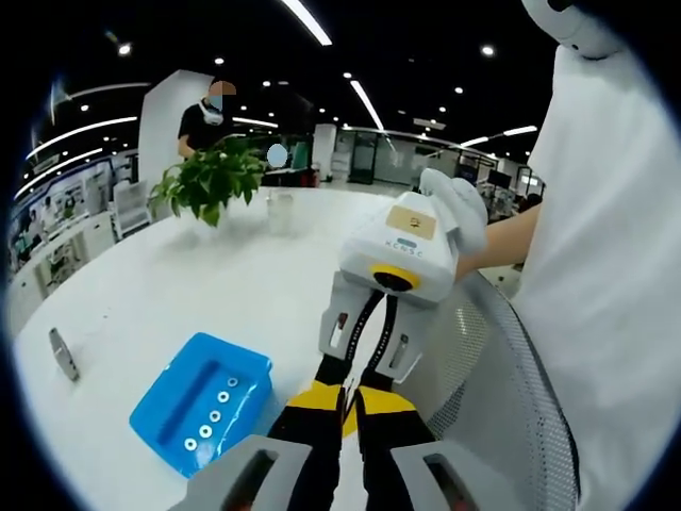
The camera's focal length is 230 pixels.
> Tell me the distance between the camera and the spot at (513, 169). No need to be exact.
4289 mm.
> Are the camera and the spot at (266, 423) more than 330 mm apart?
No.
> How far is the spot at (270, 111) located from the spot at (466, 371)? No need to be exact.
5282 mm.
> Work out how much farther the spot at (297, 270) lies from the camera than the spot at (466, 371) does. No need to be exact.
293 mm.
